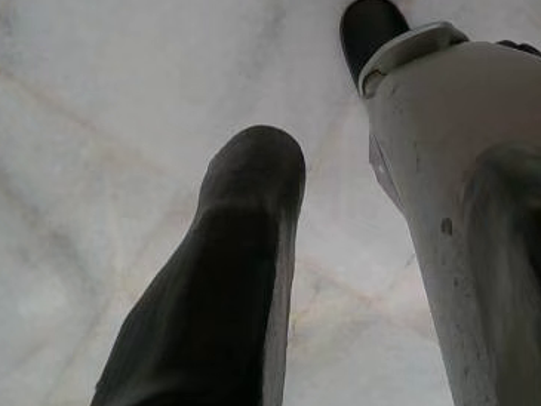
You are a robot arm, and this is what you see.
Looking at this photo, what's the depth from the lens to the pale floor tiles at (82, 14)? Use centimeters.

60.5 centimeters

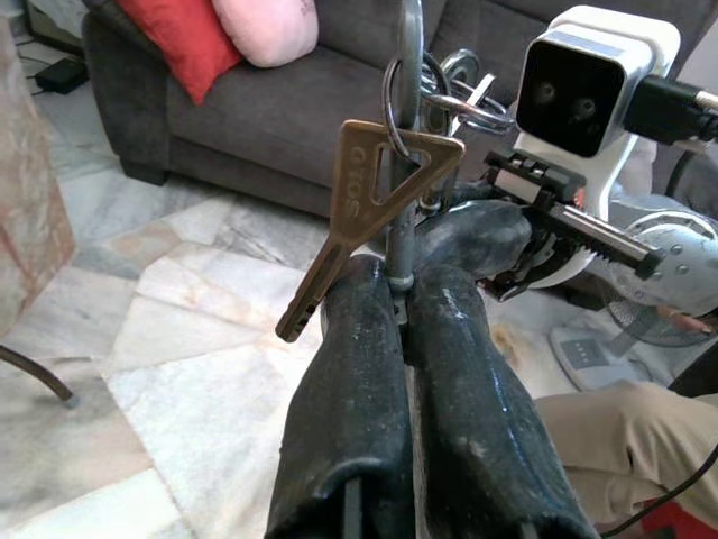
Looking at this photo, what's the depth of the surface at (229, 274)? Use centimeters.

127.7 centimeters

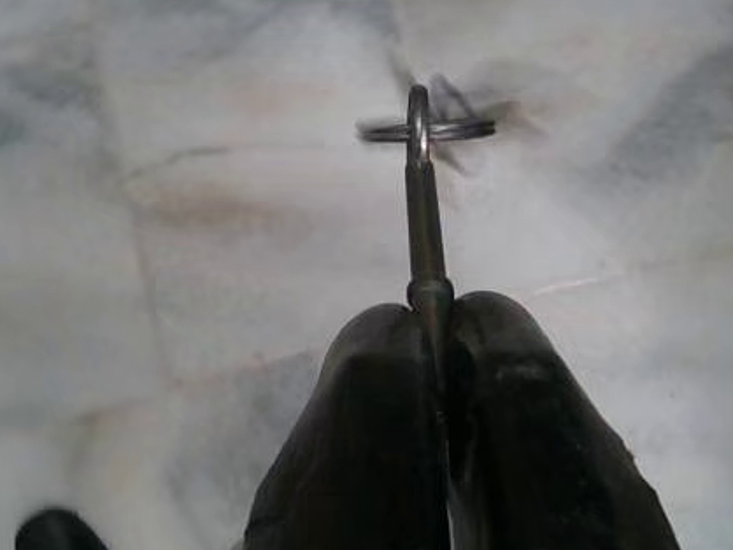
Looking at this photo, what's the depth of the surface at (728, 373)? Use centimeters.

61.8 centimeters

